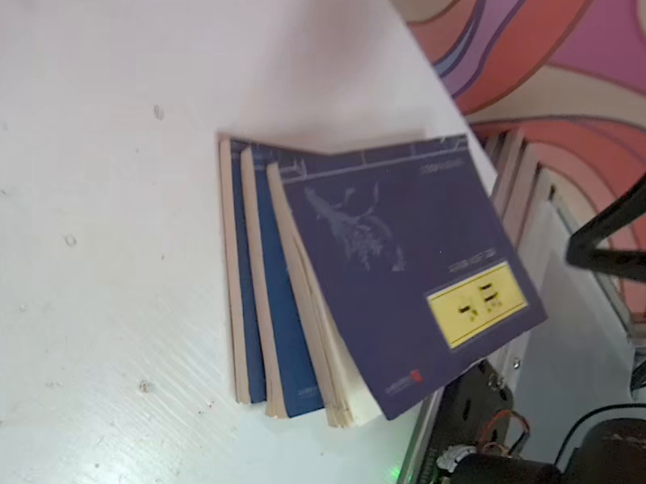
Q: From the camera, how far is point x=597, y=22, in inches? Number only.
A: 17.9
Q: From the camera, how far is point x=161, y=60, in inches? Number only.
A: 10.5
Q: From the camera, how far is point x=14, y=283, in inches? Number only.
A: 7.8
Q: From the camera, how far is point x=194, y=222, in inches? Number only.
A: 10.5
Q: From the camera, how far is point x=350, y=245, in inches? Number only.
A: 11.6
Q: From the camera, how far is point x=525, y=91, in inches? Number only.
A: 20.2
